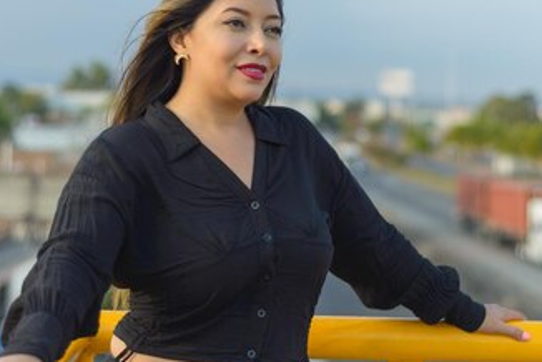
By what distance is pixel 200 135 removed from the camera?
7.53 feet

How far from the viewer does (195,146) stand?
2236mm

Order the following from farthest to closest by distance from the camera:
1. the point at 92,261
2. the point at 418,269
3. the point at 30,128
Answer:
the point at 30,128, the point at 418,269, the point at 92,261

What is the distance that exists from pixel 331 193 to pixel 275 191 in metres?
0.26

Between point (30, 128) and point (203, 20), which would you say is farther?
point (30, 128)

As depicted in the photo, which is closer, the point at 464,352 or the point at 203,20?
the point at 203,20

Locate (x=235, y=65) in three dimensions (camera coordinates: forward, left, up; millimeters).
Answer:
(2281, 74, 240)

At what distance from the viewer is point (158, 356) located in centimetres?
222

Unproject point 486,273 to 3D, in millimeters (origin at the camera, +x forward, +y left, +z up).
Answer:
(31670, -6195, -2653)

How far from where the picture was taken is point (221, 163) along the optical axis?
2232 millimetres

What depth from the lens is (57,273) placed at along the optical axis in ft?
6.48

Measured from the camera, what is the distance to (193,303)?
2.15 m

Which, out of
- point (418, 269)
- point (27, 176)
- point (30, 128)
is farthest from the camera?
point (30, 128)

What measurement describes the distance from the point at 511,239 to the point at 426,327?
122 feet

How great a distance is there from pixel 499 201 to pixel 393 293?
1469 inches

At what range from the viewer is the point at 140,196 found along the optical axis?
216 cm

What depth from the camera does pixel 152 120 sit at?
2.29 metres

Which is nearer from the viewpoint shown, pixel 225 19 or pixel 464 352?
pixel 225 19

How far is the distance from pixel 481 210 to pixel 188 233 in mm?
40473

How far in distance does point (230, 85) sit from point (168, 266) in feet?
1.35

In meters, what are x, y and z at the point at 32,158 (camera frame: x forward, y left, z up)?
(33.35, 7.18, 0.68)

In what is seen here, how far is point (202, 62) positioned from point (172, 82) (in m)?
0.17

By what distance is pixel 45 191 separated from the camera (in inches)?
956
